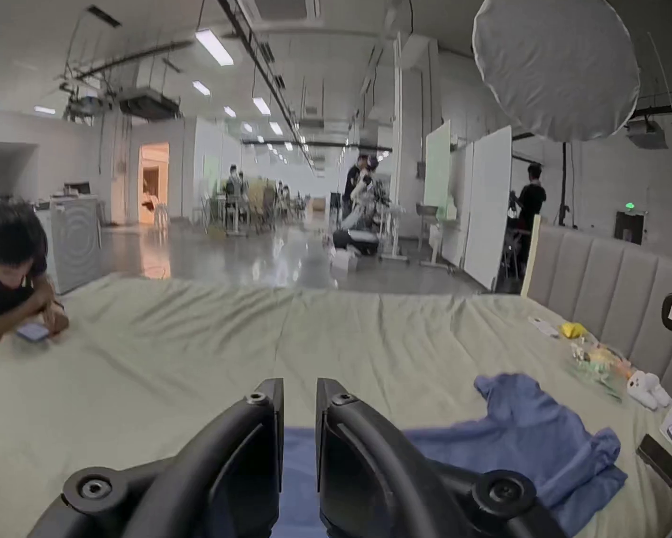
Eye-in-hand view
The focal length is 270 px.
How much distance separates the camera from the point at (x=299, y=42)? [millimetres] The depth is 5084mm.
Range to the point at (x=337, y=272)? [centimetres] About 320.4cm.
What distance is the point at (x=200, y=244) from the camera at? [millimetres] Depth: 4253mm.
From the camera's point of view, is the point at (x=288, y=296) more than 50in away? No.
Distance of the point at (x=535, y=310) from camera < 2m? Yes.
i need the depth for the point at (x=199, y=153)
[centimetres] Depth: 609.1cm.
